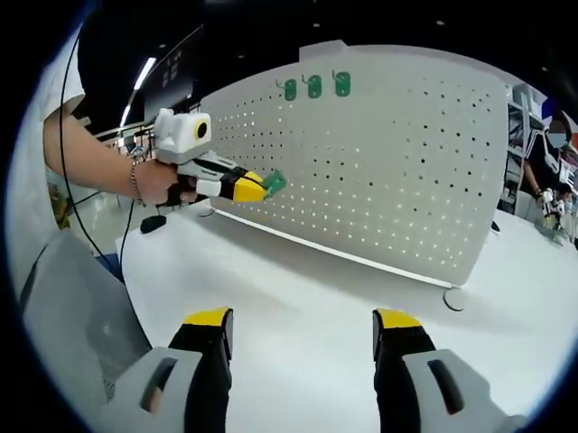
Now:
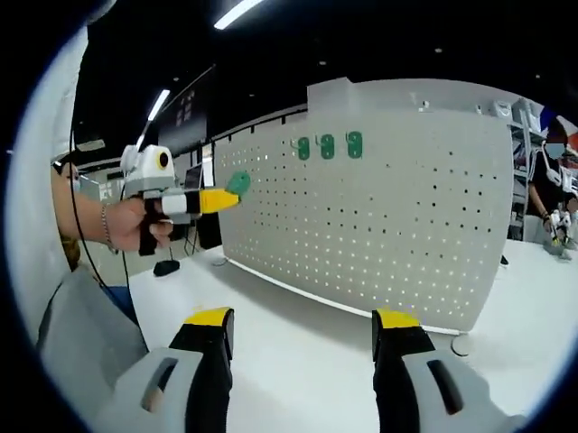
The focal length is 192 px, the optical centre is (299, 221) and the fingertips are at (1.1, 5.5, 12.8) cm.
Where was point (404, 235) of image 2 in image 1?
[391, 190]
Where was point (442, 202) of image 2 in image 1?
[432, 160]
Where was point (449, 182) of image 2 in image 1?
[440, 141]
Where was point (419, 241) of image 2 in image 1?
[407, 196]
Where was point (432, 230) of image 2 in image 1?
[420, 186]
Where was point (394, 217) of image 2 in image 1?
[381, 171]
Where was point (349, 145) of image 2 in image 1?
[336, 84]
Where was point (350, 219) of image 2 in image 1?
[337, 170]
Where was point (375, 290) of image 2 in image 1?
[362, 242]
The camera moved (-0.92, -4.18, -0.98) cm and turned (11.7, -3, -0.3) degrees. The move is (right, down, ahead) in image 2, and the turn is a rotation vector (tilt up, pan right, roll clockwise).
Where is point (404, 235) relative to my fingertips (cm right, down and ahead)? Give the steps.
Match in image 1: (391, 190)
Lens distortion: too large to triangulate
Estimated depth ≈ 27.1 cm
Right of the camera ≈ 16.6 cm
Down from the camera ≈ 2.2 cm
Offset = (right, down, depth) − fingertips = (16.6, 2.2, 27.1) − (1.1, 5.5, 12.8) = (15.5, -3.3, 14.3) cm
If I closed now, would that point be between the fingertips? no
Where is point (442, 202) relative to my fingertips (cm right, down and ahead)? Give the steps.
Match in image 1: (432, 160)
Lens distortion: too large to triangulate
Estimated depth ≈ 22.4 cm
Right of the camera ≈ 21.0 cm
Down from the camera ≈ -2.9 cm
Offset = (right, down, depth) − fingertips = (21.0, -2.9, 22.4) − (1.1, 5.5, 12.8) = (19.9, -8.4, 9.6) cm
If I closed now, would that point be between the fingertips? no
